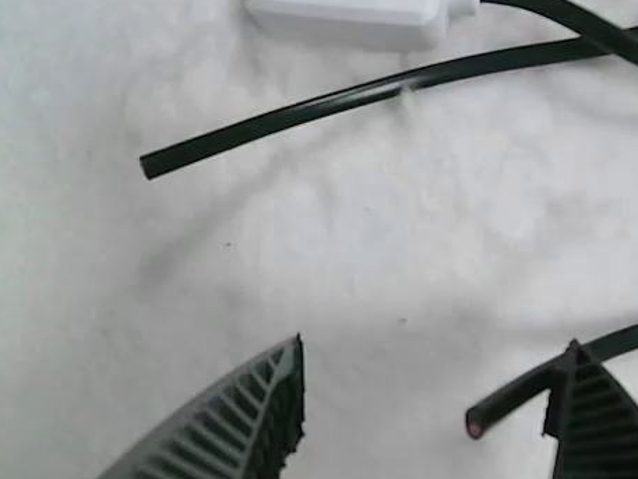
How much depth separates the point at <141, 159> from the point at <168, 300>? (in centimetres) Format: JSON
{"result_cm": 3.4}
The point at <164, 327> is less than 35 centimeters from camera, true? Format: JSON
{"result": true}
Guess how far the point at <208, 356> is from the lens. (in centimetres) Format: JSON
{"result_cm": 16.5}
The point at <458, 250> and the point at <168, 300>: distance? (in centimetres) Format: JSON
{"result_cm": 7.8}
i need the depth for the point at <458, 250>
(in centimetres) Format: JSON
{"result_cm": 14.8}
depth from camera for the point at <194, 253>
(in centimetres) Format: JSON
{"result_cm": 16.9}
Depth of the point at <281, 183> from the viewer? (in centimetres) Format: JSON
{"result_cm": 16.3}
